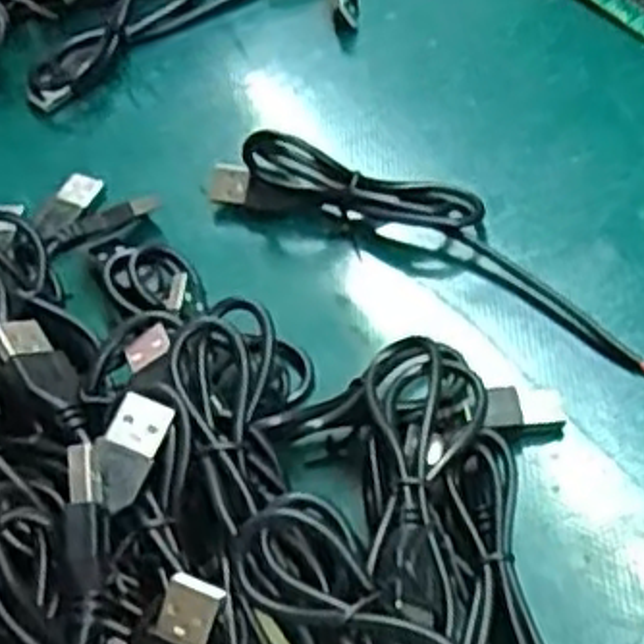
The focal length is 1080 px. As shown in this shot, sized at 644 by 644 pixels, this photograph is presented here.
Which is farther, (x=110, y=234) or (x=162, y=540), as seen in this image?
(x=110, y=234)

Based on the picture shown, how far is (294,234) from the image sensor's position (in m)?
0.362

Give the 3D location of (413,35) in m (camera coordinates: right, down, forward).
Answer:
(0.035, -0.109, 0.410)

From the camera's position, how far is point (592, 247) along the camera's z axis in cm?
33.6

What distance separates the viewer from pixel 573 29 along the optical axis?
39.5 centimetres

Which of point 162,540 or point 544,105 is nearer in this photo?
point 162,540

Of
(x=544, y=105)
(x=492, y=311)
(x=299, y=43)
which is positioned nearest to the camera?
(x=492, y=311)

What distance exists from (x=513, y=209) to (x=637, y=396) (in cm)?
8.1

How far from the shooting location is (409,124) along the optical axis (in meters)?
0.379

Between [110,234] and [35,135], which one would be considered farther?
[35,135]

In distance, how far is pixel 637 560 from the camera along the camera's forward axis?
276mm

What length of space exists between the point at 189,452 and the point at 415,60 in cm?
20.2

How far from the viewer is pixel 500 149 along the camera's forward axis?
1.201ft

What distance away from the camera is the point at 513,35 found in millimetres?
395

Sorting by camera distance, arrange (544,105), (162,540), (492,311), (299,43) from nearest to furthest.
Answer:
(162,540) → (492,311) → (544,105) → (299,43)

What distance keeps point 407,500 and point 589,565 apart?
5.7cm

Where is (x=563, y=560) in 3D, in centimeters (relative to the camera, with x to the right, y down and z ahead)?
(6.3, 6.2, 27.7)

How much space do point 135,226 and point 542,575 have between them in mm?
176

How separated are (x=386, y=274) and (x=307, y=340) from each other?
38mm

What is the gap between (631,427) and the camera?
0.297 m

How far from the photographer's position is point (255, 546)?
0.231m

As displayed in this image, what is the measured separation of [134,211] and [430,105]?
11.1 centimetres

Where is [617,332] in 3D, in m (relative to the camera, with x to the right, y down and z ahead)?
(0.089, 0.003, 0.317)
